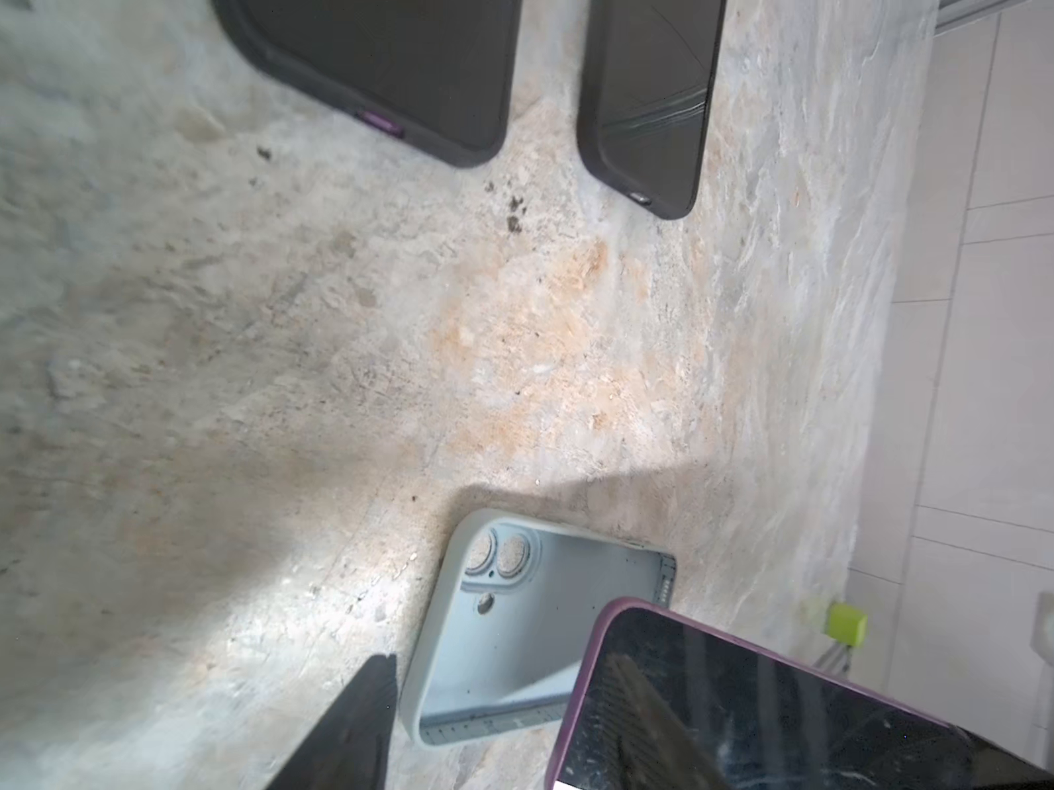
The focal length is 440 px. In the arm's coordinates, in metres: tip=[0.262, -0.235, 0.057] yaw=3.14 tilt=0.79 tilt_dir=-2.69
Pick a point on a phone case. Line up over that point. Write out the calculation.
Phone case: at (274, 61)
Where the gripper would land: (377, 585)
Offset right in the image ≈ -0.021 m
Offset up in the image ≈ 0.122 m
Image right, in the arm's axes = (cos(yaw), sin(yaw)) = (cos(3.14), sin(3.14)) = (-1.000, 0.002)
Image up, in the arm's axes = (-sin(yaw), cos(yaw)) = (-0.002, -1.000)
Move = offset right × image right + offset up × image up = -0.021 × (-1.000, 0.002) + 0.122 × (-0.002, -1.000) = (0.021, -0.122) m
Target = tip + move = (0.262, -0.235) + (0.021, -0.122) = (0.283, -0.357) m
Length of the move = √(0.021² + (-0.122)²) = 0.124 m
Lined up to begin with (within 0.02 m)? 0.124 ≥ 0.02, so no
